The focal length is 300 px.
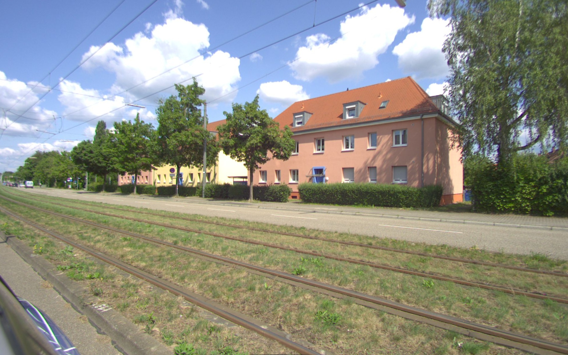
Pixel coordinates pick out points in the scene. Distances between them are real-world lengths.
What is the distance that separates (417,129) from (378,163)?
12.8 ft

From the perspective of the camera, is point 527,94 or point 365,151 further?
point 365,151

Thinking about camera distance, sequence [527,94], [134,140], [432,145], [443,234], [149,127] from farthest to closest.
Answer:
[134,140] > [149,127] > [432,145] > [527,94] > [443,234]

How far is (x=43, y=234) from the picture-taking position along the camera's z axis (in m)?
8.98

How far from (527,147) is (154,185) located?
51.0m

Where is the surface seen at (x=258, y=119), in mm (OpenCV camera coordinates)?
(-1769, -4679, 25113)

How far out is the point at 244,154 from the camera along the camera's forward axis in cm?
2730

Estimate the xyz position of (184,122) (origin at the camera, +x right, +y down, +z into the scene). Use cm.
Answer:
(-1042, -580, 3227)

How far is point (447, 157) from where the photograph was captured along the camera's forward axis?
23.9 metres

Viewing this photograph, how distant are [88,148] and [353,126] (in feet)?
158

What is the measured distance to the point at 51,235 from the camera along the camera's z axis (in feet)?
29.1

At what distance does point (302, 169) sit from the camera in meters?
29.5

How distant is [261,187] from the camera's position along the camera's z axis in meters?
33.4

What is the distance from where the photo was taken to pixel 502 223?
41.6 ft

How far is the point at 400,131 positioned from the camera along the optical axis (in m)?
23.5

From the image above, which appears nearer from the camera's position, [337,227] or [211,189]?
[337,227]

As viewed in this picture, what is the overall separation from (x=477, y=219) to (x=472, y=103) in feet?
23.6

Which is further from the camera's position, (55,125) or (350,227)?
(55,125)

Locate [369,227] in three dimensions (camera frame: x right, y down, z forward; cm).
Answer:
(349, 192, 1149)

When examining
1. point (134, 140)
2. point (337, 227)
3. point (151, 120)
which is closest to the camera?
point (337, 227)

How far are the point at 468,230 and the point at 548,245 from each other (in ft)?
9.67

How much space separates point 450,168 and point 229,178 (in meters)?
26.2

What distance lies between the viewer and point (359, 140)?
25.5 meters
